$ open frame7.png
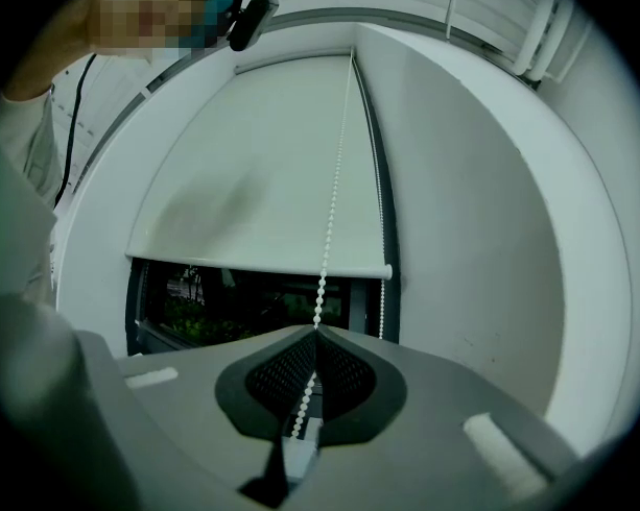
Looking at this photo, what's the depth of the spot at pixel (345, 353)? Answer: Looks like 75 millimeters.
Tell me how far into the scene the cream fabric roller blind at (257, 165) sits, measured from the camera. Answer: 291 millimeters, roughly.
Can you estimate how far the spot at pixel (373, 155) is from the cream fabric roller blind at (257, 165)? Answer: Best guess: 241 millimeters.
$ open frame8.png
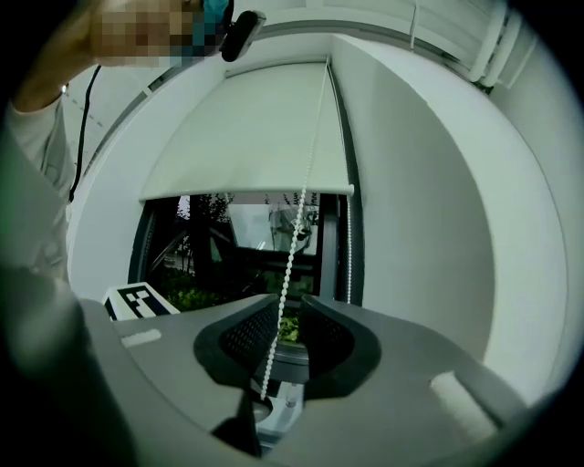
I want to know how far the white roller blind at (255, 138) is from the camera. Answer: That's 329 millimeters.
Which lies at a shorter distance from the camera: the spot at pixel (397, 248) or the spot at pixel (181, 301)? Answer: The spot at pixel (397, 248).
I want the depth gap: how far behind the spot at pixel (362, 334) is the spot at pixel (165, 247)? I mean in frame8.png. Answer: Around 453 millimeters deeper.
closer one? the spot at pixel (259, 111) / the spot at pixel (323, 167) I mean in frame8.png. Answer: the spot at pixel (323, 167)
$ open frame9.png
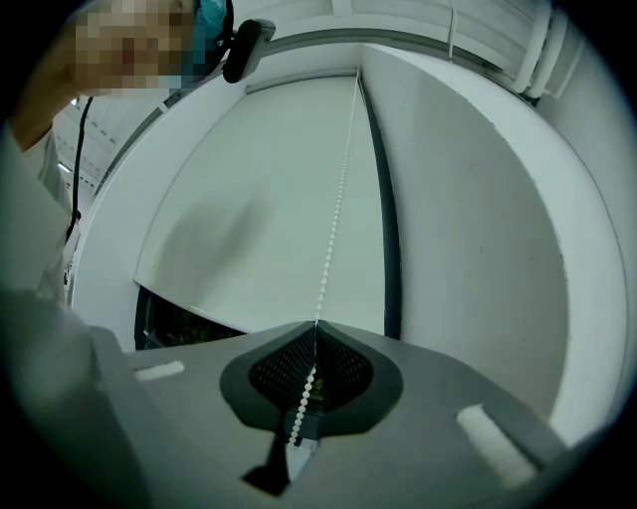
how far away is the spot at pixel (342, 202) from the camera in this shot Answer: 269 millimeters or so.
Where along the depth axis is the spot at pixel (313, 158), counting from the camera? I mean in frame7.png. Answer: Estimated at 283 millimeters.
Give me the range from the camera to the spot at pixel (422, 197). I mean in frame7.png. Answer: It's 174 millimeters away.
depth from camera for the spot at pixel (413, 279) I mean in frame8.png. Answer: I'd estimate 105 millimeters.
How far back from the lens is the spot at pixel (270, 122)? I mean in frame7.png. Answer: That's 335 millimeters.
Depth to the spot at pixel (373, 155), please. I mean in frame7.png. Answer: About 280 millimeters.
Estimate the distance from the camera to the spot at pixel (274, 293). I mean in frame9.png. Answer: About 227 millimeters.
